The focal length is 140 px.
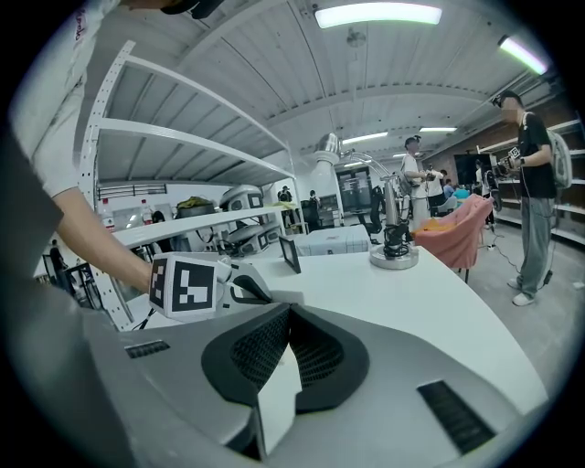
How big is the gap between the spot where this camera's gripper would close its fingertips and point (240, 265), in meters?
0.113

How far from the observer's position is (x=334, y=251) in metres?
1.041

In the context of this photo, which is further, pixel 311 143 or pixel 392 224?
pixel 311 143

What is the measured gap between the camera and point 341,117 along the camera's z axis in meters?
2.504

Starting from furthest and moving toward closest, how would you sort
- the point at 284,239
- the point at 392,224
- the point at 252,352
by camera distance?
the point at 284,239, the point at 392,224, the point at 252,352

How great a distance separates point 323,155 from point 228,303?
0.313 m

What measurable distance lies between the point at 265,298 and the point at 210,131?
144.7cm

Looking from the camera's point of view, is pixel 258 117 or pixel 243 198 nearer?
pixel 243 198

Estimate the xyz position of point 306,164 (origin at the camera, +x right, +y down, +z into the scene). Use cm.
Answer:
(45.8, -240.1, 446.0)

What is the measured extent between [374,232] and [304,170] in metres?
3.244

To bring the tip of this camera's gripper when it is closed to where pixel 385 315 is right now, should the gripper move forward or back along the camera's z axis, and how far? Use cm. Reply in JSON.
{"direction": "forward", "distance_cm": 8.6}

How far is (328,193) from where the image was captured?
4734 millimetres

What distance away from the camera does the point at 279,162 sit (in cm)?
375.5

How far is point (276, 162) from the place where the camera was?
3.719 m

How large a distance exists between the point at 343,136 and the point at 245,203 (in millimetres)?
4010

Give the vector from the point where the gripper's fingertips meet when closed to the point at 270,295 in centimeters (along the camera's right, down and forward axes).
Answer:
(-3.7, 6.5, 13.9)

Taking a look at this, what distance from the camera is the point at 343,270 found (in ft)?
1.294

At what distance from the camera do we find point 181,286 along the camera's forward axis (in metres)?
0.109

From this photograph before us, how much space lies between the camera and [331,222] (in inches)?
192.01

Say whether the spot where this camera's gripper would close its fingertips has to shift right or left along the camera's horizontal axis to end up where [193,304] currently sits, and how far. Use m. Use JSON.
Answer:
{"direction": "left", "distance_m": 0.097}

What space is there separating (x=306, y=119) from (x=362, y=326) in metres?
3.508

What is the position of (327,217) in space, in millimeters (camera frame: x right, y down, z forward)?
(1229, -587, 4838)

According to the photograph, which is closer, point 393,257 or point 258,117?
point 393,257

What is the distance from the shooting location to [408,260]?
0.299 meters

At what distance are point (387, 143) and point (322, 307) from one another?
5706mm

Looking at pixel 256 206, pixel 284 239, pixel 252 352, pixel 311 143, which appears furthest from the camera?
pixel 311 143

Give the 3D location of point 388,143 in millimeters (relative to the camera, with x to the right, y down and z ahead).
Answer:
(3320, -3115, 3732)
